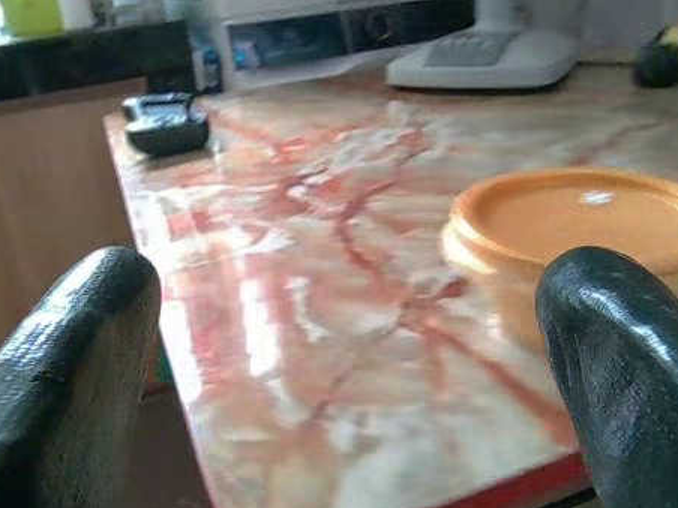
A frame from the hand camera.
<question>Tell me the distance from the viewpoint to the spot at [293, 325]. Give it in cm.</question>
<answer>32</answer>
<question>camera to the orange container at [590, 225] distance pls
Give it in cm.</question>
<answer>31</answer>
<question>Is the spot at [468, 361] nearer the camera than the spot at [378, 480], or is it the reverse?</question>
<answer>spot at [378, 480]</answer>
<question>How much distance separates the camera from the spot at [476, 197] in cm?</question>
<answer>32</answer>
